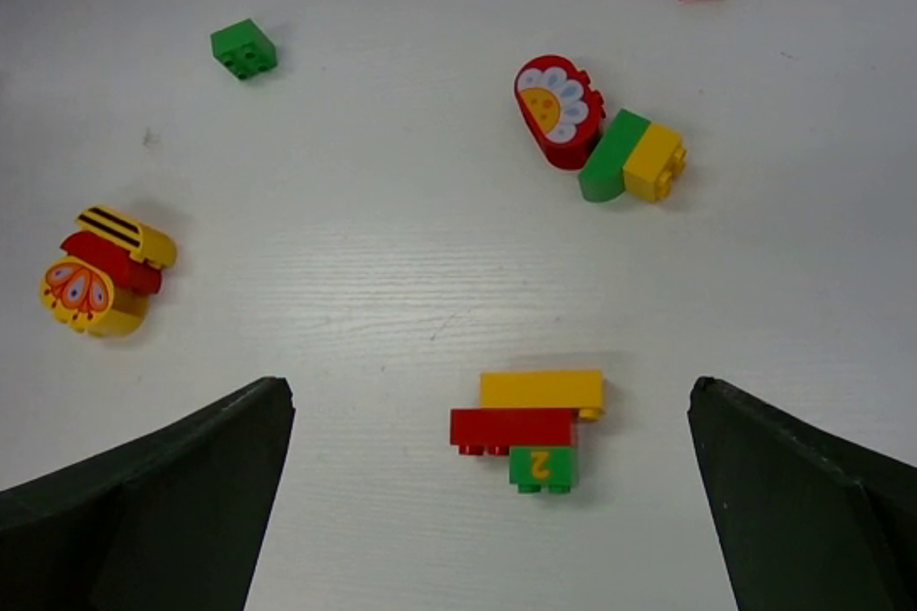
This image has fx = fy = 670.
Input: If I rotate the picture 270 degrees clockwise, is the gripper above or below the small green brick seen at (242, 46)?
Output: above
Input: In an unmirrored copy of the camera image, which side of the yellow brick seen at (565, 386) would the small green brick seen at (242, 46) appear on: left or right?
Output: left
